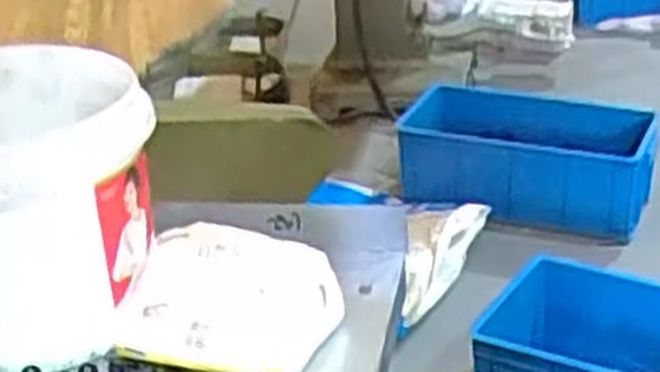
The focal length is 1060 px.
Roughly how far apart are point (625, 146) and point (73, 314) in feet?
6.573

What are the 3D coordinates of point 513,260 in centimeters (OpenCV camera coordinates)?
(41.2, 16.6, 234.3)

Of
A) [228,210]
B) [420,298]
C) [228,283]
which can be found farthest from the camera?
[420,298]

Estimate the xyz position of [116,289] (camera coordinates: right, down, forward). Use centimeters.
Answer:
(-13.4, 6.6, 69.5)

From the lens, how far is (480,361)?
169.1cm

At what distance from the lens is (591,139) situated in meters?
2.471

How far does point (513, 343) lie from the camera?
1.743 meters

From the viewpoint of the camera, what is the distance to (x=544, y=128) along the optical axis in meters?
2.528

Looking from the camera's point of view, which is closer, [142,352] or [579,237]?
[142,352]

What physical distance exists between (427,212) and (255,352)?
5.747 ft

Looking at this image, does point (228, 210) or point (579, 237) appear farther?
point (579, 237)

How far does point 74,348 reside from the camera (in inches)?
27.29

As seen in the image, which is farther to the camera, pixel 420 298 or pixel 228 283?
pixel 420 298

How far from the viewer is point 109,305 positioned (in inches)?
27.17

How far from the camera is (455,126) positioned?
2.571 meters

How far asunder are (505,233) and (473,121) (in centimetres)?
36.8

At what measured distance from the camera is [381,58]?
295.8cm

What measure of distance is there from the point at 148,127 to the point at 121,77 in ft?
0.301

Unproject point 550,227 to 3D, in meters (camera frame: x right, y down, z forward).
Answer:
(0.504, 0.092, 2.389)

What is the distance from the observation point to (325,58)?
2941mm

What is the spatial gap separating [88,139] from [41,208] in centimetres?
4.9

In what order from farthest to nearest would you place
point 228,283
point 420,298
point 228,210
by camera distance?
point 420,298
point 228,210
point 228,283

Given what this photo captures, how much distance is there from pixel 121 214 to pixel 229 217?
117mm
